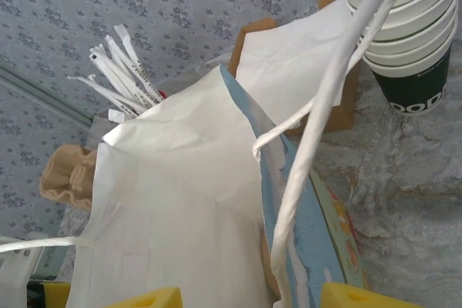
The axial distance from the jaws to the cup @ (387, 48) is 23.4cm.
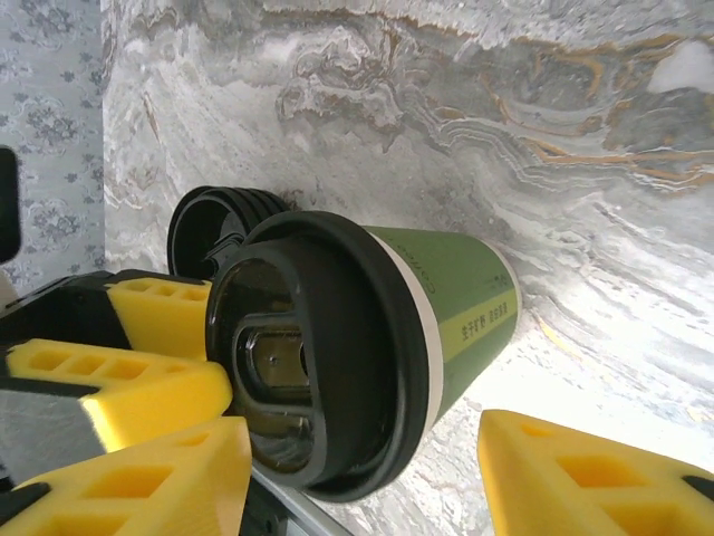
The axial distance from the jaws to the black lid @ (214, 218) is 20.6cm.
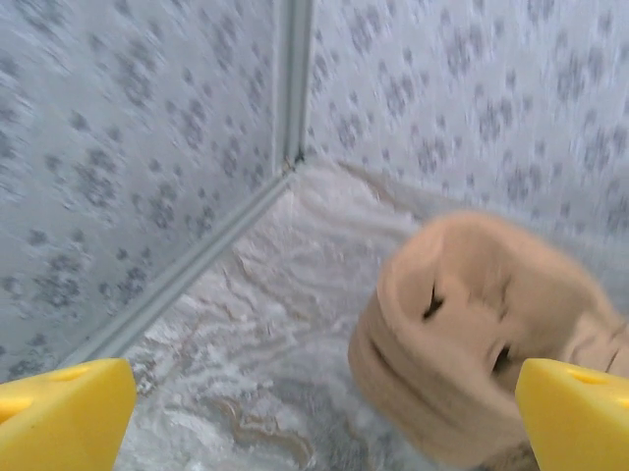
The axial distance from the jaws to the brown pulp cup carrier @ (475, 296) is 12.9cm.
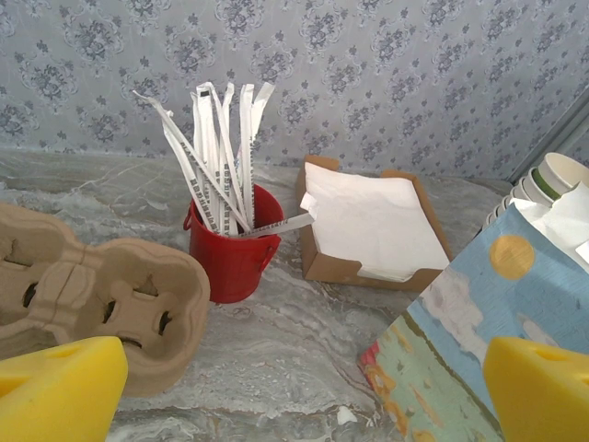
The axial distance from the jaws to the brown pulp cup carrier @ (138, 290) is 20.1cm.
